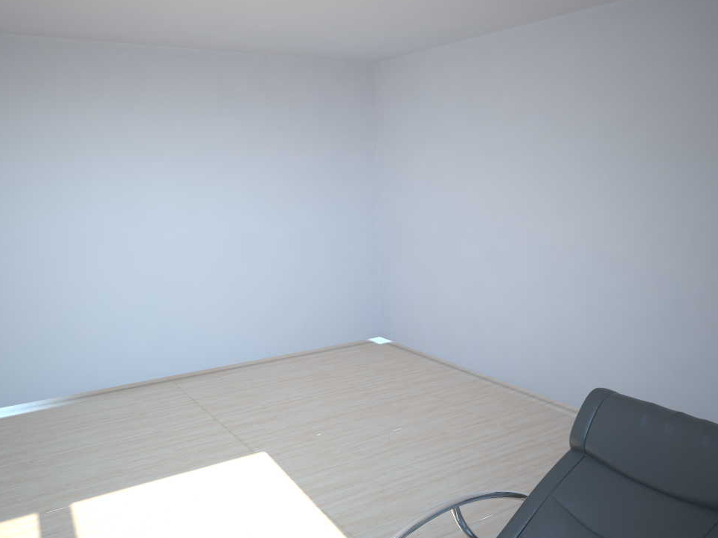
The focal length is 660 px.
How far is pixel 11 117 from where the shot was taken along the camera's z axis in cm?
508

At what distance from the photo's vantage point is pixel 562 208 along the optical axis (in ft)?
16.2

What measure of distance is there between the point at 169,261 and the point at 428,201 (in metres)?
2.46

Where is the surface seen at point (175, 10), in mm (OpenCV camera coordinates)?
(-1220, -1717, 4383)

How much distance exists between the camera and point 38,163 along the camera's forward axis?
522cm

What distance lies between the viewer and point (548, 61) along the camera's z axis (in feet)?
16.1

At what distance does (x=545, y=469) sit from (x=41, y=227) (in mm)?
4194

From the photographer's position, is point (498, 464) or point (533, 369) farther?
point (533, 369)

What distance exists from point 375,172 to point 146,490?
4067mm

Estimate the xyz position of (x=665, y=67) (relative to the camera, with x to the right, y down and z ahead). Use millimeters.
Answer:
(1926, -1270, 4143)

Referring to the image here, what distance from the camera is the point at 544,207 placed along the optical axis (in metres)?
5.09

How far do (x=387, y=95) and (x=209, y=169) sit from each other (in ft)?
6.47

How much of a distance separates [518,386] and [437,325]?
3.63 feet

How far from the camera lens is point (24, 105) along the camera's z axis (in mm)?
5116

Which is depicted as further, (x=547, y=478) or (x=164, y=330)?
(x=164, y=330)

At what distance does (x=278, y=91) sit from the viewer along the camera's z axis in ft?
20.5

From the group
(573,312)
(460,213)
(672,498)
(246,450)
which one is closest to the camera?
(672,498)

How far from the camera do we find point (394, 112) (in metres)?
6.58

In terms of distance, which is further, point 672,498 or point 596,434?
point 596,434

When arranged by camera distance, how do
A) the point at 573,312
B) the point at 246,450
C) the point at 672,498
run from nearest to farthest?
the point at 672,498
the point at 246,450
the point at 573,312

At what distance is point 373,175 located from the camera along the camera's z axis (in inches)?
273

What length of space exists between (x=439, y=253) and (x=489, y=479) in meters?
2.64

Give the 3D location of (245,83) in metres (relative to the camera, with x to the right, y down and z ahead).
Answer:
(-1.04, -1.71, 6.06)
